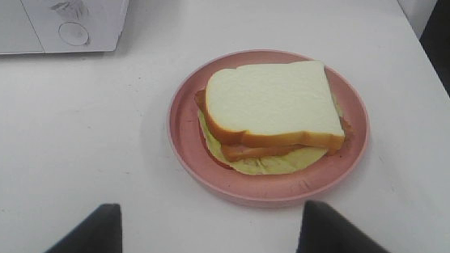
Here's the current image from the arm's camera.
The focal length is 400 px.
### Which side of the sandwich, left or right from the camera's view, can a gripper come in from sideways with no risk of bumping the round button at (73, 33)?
right

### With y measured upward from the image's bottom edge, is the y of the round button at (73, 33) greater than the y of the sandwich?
yes

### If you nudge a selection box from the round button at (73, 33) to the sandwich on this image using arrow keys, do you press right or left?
right

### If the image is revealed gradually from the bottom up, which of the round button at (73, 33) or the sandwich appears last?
the round button

